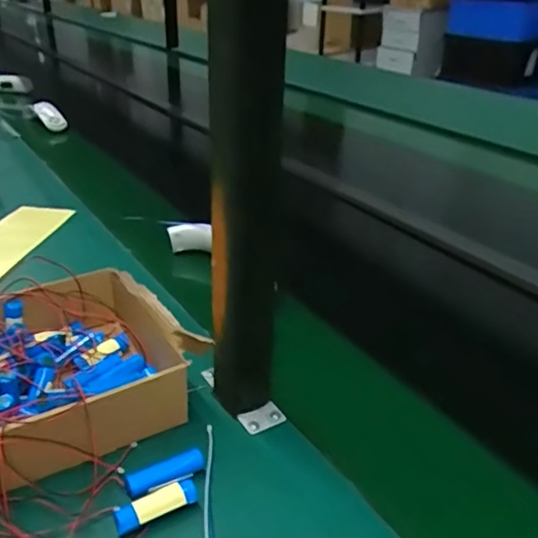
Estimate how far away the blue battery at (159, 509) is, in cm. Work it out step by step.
Edges: (115, 525), (196, 487)
Real size ≈ 7.1 cm
Size in pixels = √((196 − 115)² + (525 − 487)²) = 89 px
Focal length ≈ 580 px
Depth = focal length × real size ÷ size in pixels = 580 × 7.1 ÷ 89 = 46.3 cm
